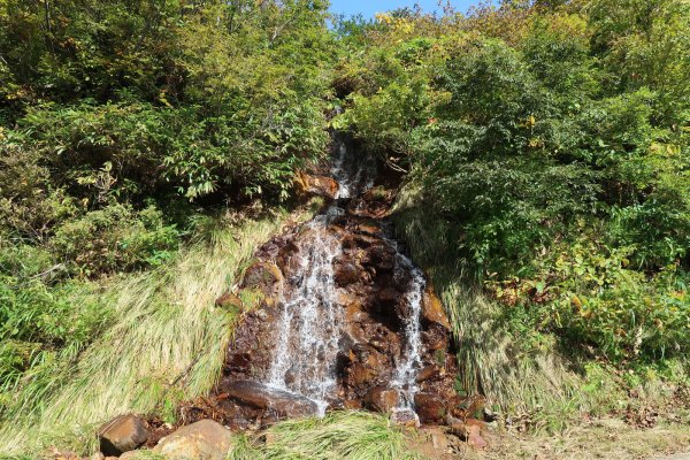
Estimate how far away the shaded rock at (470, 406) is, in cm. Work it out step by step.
Edges: (452, 406), (484, 406)
Actual span ≈ 37.7 cm
Span in the image = 484 - 452 = 32 px
Focal length ≈ 400 px
Depth = focal length × actual span / span in the image = 400 × 37.7 / 32 = 471.3 cm
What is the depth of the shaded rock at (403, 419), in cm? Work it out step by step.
Edges: (390, 416), (419, 419)
Actual span ≈ 35.4 cm
Span in the image = √((419 - 390)² + (419 - 416)²) = 29 px
Depth = focal length × actual span / span in the image = 400 × 35.4 / 29 = 488.3 cm
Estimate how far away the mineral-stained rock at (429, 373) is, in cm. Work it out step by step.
Edges: (417, 376), (440, 369)
Actual span ≈ 31.4 cm
Span in the image = √((440 - 417)² + (376 - 369)²) = 24 px
Depth = focal length × actual span / span in the image = 400 × 31.4 / 24 = 523.3 cm
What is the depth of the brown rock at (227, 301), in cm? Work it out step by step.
Edges: (215, 301), (241, 303)
Actual span ≈ 38.1 cm
Span in the image = √((241 - 215)² + (303 - 301)²) = 26 px
Depth = focal length × actual span / span in the image = 400 × 38.1 / 26 = 586.2 cm
